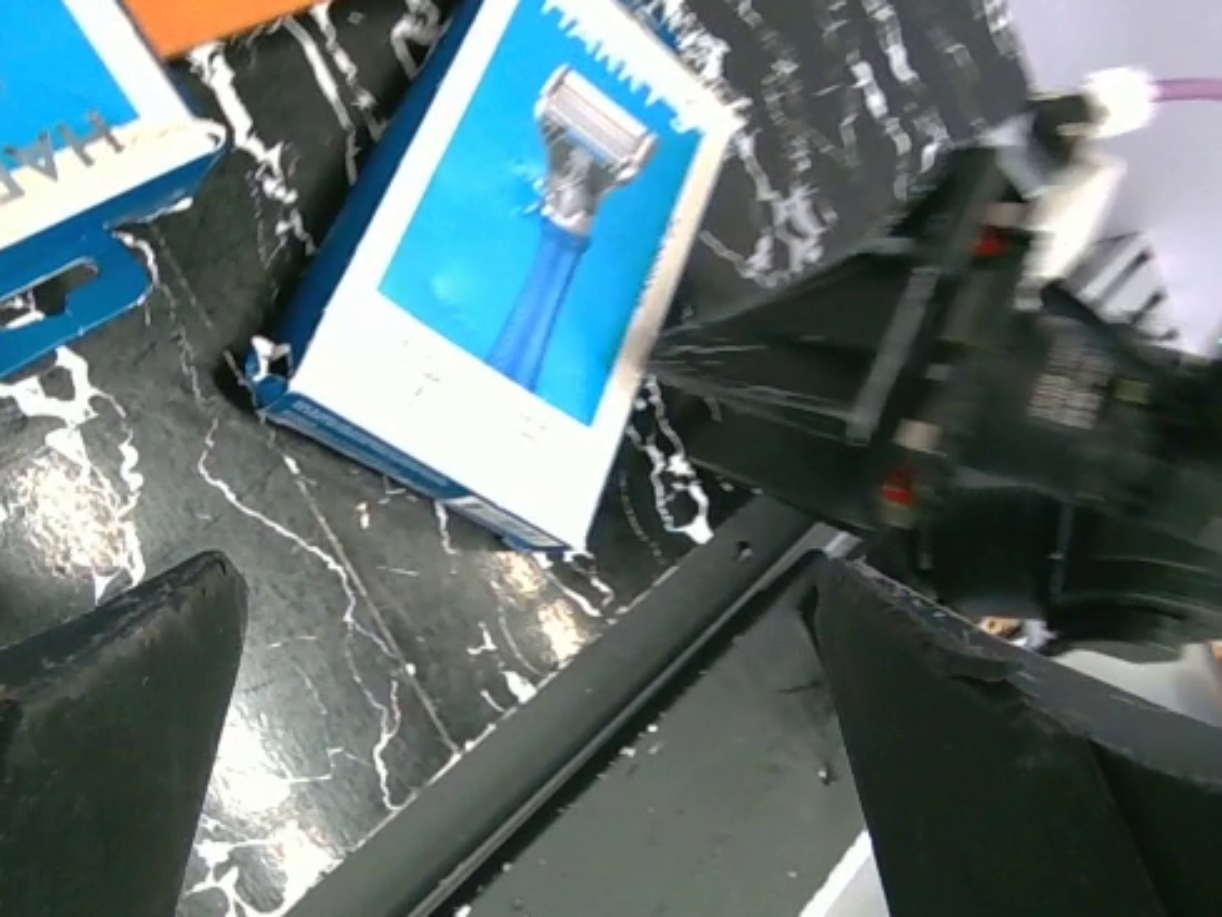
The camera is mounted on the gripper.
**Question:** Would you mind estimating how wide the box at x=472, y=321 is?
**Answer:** 116 mm.

